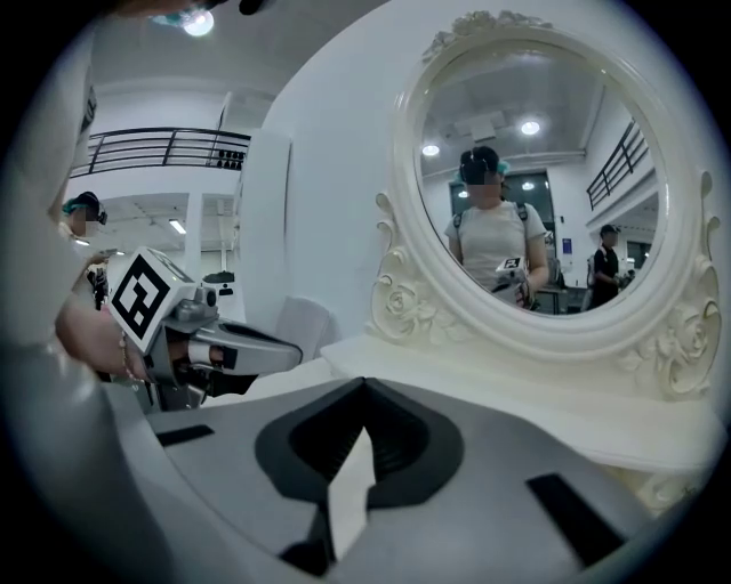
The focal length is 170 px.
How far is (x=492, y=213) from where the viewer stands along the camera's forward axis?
0.756 feet

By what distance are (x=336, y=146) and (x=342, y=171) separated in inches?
5.38

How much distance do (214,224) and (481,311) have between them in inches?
184.94

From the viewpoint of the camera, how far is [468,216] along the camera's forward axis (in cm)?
25.6

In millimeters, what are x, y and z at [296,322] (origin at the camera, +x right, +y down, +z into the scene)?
(-320, 130, 731)

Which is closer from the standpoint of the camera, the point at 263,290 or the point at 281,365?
the point at 281,365

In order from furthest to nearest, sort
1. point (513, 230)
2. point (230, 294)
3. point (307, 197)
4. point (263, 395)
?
1. point (230, 294)
2. point (307, 197)
3. point (263, 395)
4. point (513, 230)

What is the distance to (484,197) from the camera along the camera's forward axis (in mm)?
235

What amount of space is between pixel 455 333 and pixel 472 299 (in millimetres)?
70

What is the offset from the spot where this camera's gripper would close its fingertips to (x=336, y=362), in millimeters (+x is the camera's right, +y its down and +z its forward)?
(-49, 69, 183)

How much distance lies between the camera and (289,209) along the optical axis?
2.789ft

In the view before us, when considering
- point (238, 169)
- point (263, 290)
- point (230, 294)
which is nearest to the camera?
point (263, 290)

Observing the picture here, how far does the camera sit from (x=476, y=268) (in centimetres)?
25.2

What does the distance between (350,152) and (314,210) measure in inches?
10.82

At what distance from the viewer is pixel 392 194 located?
1.020 feet

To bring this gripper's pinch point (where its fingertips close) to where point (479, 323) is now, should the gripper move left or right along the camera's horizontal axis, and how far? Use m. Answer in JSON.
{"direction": "right", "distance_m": 0.170}

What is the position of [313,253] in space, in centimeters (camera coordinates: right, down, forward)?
(-22.2, -16.1, 67.6)

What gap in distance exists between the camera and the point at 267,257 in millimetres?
857

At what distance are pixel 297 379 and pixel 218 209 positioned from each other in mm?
3896

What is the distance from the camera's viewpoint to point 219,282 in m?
1.633

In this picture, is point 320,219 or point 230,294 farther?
point 230,294

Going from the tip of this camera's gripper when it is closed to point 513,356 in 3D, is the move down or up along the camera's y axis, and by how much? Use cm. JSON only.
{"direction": "down", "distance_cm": 4.1}

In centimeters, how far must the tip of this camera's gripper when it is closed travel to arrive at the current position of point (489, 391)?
21.1

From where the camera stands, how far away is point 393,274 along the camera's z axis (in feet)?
1.140

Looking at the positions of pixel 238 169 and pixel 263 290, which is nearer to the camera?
pixel 263 290

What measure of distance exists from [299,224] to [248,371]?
0.777 meters

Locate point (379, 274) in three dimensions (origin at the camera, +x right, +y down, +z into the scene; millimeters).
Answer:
(25, -41, 369)
